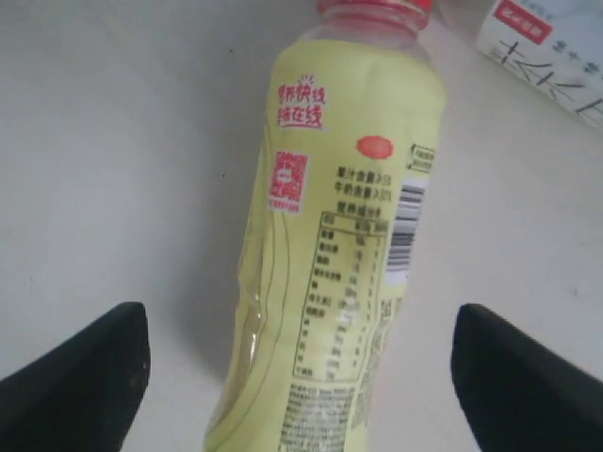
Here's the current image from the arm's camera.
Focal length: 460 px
how much further back is the surface at column 321, row 34 compared to the surface at column 105, row 338
(in inches)
Answer: 2.2 inches.
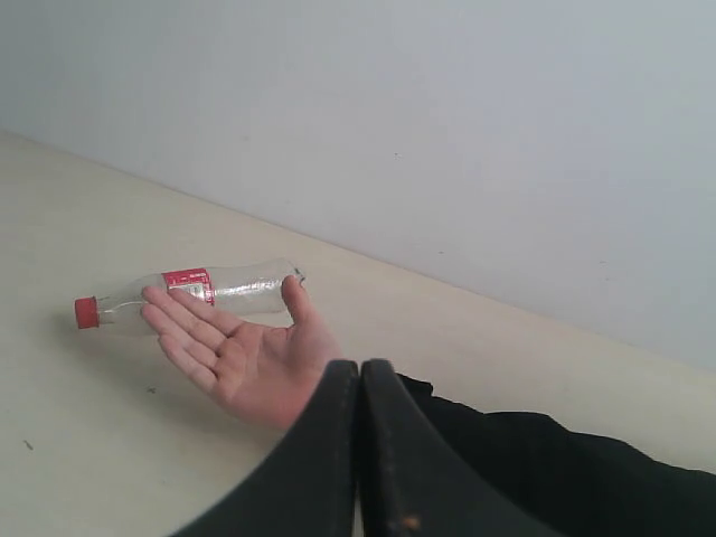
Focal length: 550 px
how much further back is the surface at column 322, row 95 compared to the surface at column 276, row 291
(in inches)
Answer: 4.2 inches.
